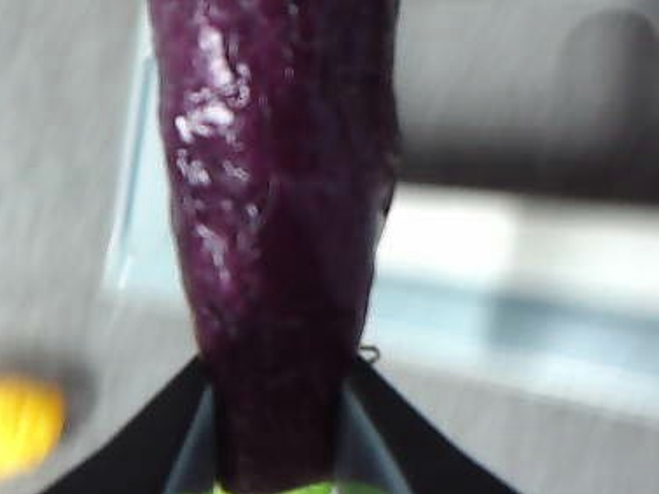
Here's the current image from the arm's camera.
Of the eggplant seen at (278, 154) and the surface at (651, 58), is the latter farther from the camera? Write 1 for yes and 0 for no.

1

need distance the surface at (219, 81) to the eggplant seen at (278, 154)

The vector from the surface at (219, 81) to the eggplant seen at (278, 154) has a length of 0.5 inches.

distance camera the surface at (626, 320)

From where the picture was taken, the surface at (626, 320) is about 9.1 inches away.

